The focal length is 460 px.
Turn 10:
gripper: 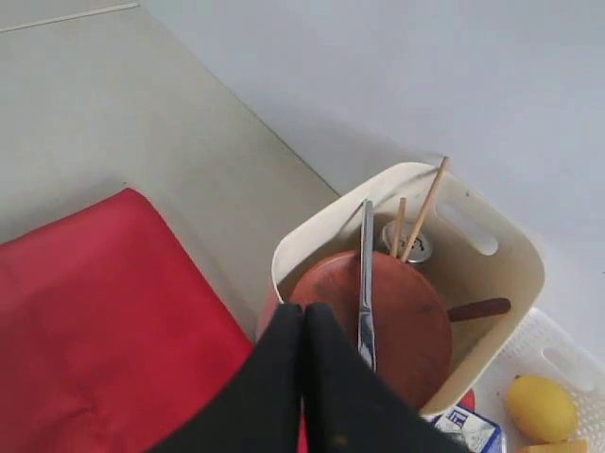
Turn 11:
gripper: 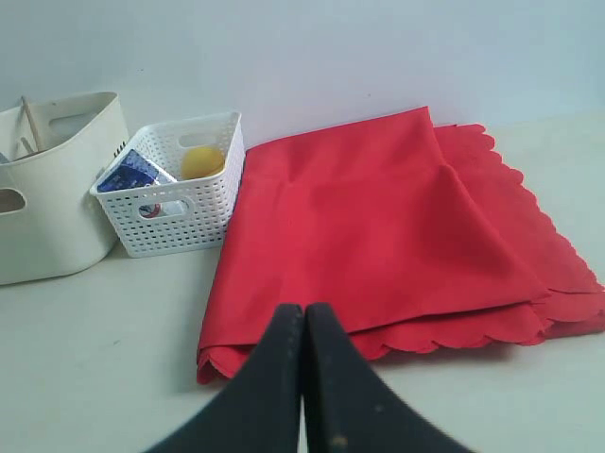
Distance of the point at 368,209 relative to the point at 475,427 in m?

0.261 m

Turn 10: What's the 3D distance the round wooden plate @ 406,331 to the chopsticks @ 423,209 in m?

0.126 m

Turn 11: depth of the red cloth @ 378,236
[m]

0.474 m

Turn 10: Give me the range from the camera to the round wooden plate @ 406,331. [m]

0.426 m

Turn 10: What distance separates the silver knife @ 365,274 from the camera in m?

0.432 m

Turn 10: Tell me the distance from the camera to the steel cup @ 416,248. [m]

0.490 m

